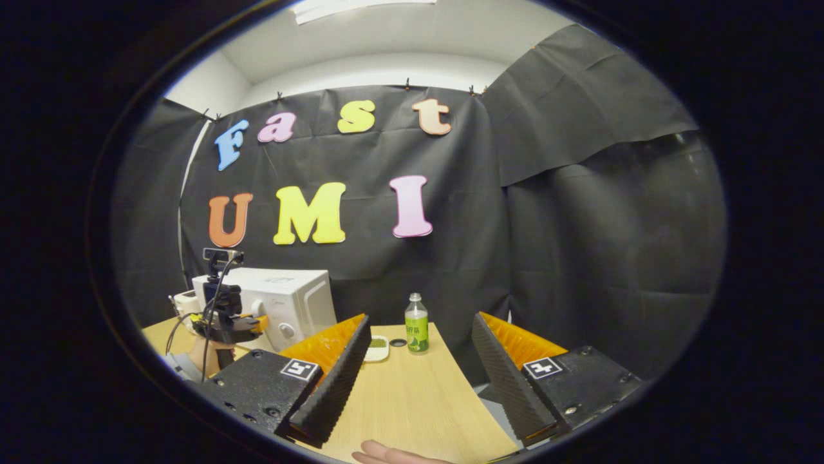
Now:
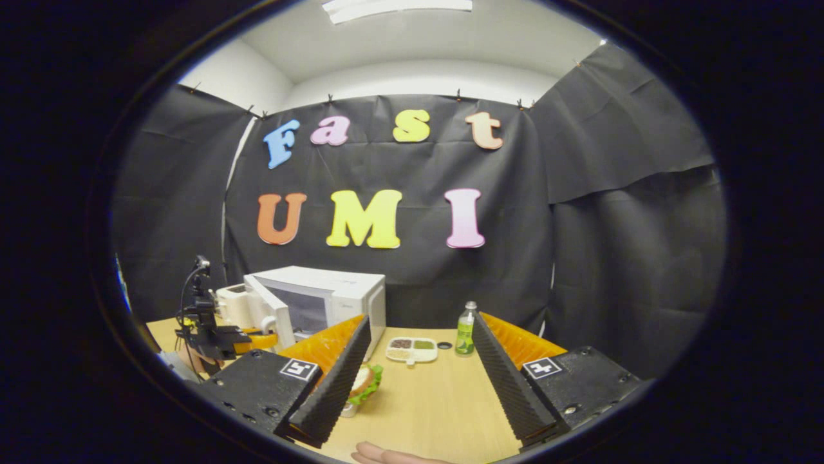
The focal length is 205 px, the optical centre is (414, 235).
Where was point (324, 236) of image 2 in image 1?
[271, 234]
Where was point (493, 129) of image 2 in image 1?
[441, 114]
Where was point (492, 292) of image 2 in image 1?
[447, 282]
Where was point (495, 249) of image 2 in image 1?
[447, 237]
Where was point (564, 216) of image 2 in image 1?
[518, 198]
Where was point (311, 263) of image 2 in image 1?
[259, 263]
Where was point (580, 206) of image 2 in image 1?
[535, 186]
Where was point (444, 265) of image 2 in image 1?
[393, 256]
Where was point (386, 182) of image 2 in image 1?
[330, 174]
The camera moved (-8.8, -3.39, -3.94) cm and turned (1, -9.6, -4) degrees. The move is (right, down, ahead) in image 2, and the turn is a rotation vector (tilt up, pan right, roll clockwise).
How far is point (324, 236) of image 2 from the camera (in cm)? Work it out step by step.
Match in image 1: (271, 234)
Lens distortion: too large to triangulate
Estimated depth ≈ 93.2 cm
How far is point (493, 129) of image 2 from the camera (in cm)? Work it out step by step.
Match in image 1: (441, 114)
Lens distortion: too large to triangulate
Estimated depth ≈ 91.3 cm
